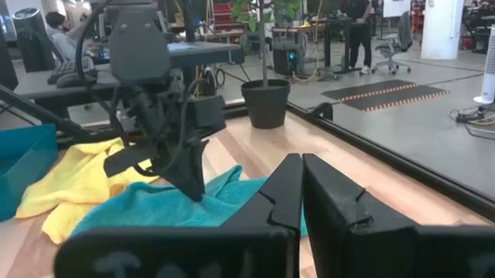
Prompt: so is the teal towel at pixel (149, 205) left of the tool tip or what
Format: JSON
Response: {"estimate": true}

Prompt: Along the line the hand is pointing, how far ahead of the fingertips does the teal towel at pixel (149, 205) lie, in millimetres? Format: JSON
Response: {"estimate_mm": 254}

